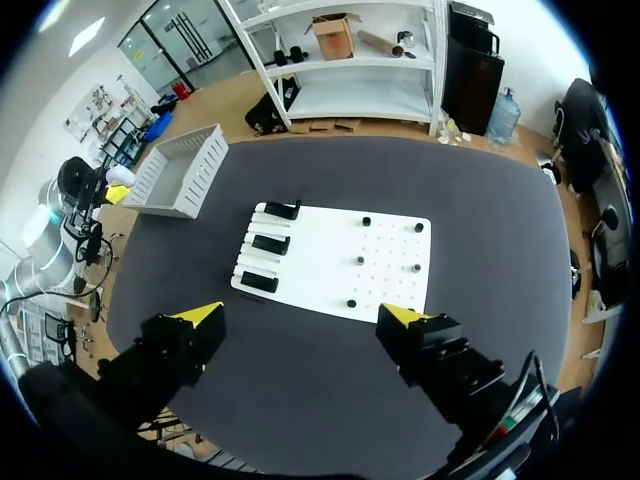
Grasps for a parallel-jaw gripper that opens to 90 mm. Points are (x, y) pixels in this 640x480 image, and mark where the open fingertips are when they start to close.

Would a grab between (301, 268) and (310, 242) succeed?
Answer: No

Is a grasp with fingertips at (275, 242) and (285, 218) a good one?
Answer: No

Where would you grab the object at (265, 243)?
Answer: [[272, 260], [279, 235]]

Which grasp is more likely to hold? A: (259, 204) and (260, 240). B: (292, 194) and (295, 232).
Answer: B

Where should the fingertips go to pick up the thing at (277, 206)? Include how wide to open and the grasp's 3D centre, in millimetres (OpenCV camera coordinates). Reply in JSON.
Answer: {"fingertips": [[282, 224], [289, 202]], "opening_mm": 42, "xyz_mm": [-36, -33, 347]}

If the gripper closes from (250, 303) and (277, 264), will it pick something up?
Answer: Yes

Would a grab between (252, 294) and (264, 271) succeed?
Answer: Yes

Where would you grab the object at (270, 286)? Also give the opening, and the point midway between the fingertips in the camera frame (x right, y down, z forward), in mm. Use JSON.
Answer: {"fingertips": [[261, 297], [269, 271]], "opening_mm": 42, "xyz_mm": [-64, 78, 311]}

